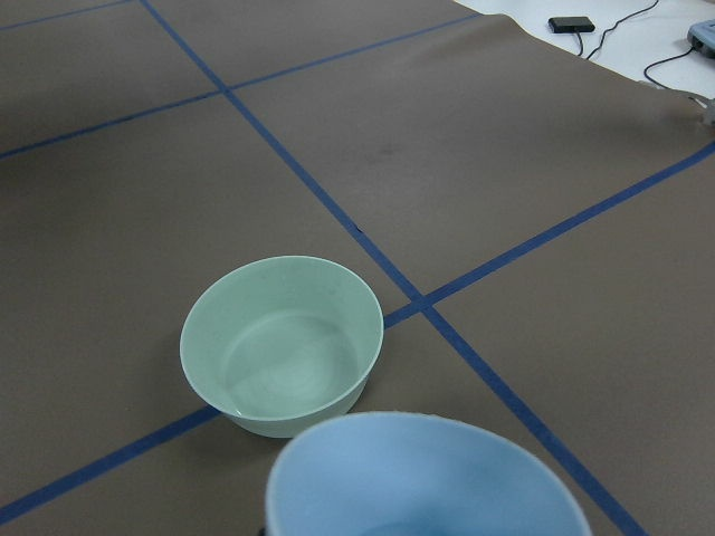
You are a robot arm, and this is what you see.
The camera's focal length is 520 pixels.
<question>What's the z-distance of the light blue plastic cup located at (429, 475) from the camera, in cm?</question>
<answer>Approximately 18.6 centimeters</answer>
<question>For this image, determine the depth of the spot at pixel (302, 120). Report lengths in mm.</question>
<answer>Approximately 569 millimeters</answer>
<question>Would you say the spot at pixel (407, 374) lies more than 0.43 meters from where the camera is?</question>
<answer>No</answer>
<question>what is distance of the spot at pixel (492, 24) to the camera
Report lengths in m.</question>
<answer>Approximately 0.726 meters</answer>
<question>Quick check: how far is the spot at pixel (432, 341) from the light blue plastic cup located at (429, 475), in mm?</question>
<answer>Approximately 170 millimeters</answer>
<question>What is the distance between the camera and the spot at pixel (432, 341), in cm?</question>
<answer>Approximately 35.2 centimeters</answer>
